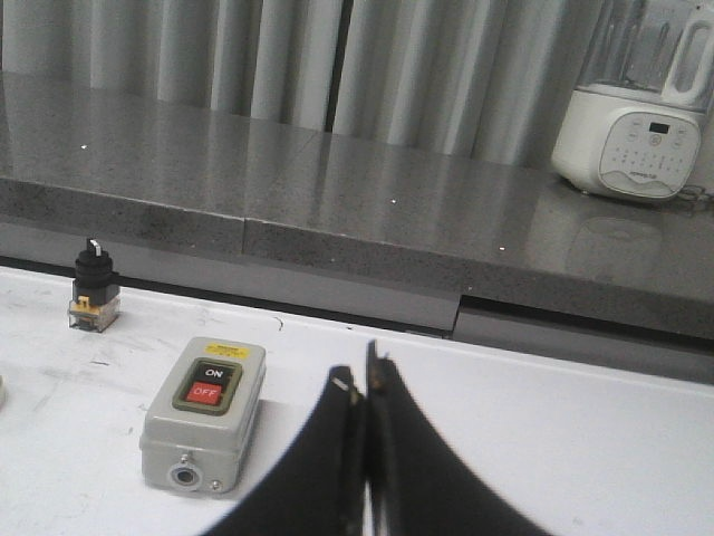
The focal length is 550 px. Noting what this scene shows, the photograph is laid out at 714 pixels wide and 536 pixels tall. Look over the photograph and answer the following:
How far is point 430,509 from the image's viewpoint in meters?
0.065

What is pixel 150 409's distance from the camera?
0.324 m

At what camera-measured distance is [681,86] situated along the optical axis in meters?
0.867

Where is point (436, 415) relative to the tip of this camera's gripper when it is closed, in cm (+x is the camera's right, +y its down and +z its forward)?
(6.4, 9.9, 33.1)

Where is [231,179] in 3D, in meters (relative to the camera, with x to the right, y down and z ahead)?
(-0.144, -0.089, 0.650)

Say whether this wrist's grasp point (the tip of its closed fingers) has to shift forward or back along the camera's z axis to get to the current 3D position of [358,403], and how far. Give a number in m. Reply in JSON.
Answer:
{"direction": "back", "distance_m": 0.023}

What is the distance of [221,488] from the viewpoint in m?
0.328

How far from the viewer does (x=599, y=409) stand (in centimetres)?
50.0

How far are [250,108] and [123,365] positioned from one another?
2.629 feet

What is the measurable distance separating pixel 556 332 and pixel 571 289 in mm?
59

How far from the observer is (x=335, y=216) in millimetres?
582

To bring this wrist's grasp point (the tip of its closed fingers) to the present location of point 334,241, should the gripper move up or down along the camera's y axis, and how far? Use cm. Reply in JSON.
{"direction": "up", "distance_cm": 4.5}

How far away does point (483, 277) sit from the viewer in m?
0.533

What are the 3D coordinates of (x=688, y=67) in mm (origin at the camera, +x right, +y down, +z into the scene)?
(518, -289, 856)

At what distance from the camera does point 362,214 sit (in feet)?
1.983

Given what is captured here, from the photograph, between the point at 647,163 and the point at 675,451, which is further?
the point at 647,163

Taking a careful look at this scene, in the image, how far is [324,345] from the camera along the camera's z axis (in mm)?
516

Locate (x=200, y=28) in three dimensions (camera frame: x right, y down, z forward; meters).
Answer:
(-0.301, -0.444, 1.086)

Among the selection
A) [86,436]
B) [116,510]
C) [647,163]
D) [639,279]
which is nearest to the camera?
[116,510]

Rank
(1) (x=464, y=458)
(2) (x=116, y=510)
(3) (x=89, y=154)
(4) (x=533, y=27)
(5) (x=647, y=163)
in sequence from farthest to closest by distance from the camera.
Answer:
(4) (x=533, y=27) → (5) (x=647, y=163) → (3) (x=89, y=154) → (1) (x=464, y=458) → (2) (x=116, y=510)

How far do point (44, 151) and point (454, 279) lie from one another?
0.472 m

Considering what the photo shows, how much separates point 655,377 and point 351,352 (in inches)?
12.53

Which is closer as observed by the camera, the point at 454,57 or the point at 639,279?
the point at 639,279

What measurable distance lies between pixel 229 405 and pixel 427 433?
0.270 metres

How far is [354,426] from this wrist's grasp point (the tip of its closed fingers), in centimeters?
3.0

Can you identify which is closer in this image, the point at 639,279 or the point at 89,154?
the point at 639,279
